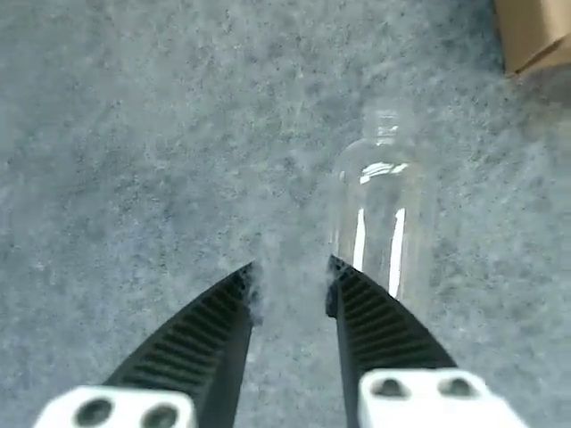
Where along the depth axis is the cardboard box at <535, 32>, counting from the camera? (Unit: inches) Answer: Around 5.2 in.
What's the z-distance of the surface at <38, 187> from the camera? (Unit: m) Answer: Around 0.211 m.
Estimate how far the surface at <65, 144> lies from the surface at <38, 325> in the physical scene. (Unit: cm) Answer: Around 9.9 cm.
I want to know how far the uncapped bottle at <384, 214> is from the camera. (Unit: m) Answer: Around 0.179 m.
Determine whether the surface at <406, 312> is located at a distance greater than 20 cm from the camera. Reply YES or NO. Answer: NO.
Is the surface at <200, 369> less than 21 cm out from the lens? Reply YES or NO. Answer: YES.
